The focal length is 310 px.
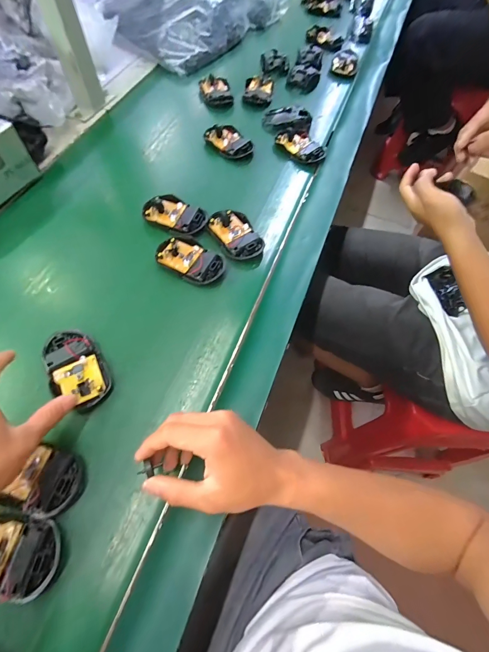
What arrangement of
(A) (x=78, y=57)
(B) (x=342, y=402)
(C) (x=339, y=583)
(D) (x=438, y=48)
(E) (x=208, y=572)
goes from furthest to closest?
(D) (x=438, y=48)
(B) (x=342, y=402)
(A) (x=78, y=57)
(E) (x=208, y=572)
(C) (x=339, y=583)

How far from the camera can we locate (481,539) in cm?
28.3

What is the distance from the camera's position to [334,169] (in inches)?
20.81

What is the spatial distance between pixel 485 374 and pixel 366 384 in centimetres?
30.7

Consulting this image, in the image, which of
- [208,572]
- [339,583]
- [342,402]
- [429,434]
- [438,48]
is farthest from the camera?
[438,48]

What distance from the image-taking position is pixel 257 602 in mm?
400

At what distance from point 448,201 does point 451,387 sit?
0.995ft

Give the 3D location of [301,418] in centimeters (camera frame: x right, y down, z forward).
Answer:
(19.0, 30.8, 103.9)

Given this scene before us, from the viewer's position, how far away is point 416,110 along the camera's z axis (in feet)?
4.790

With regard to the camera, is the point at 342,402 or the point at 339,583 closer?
the point at 339,583

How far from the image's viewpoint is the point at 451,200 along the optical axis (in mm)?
423

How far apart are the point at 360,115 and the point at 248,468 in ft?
2.114

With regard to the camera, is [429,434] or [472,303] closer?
[472,303]

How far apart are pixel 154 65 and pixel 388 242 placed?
63.4 centimetres

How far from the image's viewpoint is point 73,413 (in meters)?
0.330

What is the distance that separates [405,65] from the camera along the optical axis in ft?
4.622

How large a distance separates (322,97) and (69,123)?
1.662 ft

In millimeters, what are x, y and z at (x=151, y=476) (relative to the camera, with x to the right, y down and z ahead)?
(-81, 131, 271)

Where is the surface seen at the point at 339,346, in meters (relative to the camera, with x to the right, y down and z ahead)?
(0.181, 0.039, 0.596)

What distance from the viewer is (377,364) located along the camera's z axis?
1.923ft

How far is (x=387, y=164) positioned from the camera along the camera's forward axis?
1.588 meters

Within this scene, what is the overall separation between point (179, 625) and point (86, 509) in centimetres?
12.7
